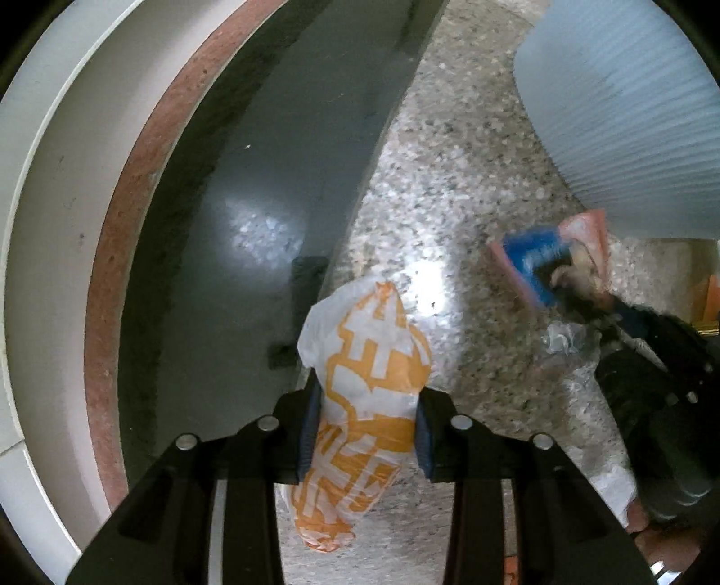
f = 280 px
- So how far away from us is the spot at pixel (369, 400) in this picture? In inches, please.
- approximately 3.8 inches
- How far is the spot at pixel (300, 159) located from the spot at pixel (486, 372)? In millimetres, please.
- approximately 192 millimetres
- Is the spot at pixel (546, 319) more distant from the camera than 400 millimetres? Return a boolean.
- false
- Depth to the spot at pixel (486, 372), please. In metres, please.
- approximately 0.183 metres
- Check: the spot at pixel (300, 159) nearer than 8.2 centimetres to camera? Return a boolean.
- false
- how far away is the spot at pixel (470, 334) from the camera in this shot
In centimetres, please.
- approximately 18.0 centimetres
